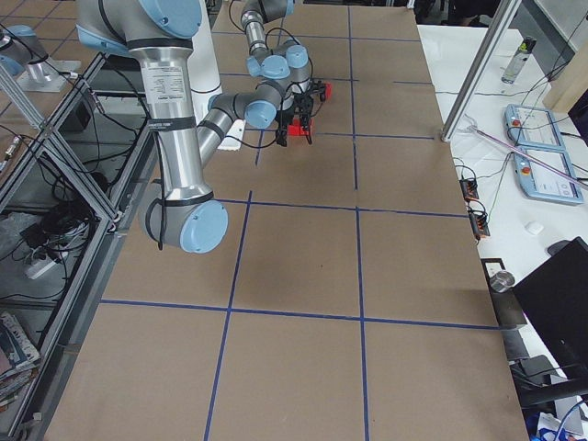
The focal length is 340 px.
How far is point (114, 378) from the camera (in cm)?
91.7
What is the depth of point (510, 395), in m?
0.89
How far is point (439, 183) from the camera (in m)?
1.31
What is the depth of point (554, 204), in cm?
138.6
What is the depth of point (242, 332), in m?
0.98
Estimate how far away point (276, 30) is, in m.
1.98
